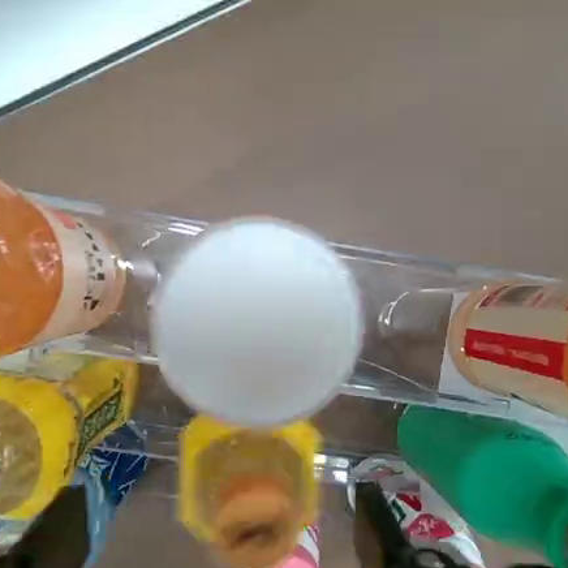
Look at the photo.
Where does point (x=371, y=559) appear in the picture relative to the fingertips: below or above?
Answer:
Point (x=371, y=559) appears below the fingertips in the picture.
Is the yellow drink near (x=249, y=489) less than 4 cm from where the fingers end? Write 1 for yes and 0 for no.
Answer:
1
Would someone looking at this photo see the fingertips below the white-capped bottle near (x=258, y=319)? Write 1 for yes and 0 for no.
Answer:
1.
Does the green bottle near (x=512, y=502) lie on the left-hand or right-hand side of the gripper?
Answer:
Hmm, right.
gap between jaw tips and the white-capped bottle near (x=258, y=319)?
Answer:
My estimate: 8.7 cm.
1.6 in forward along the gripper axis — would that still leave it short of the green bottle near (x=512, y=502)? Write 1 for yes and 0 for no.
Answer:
1
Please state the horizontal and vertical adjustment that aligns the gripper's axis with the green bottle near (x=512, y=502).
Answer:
Move 13.5 cm right and 4.7 cm down.
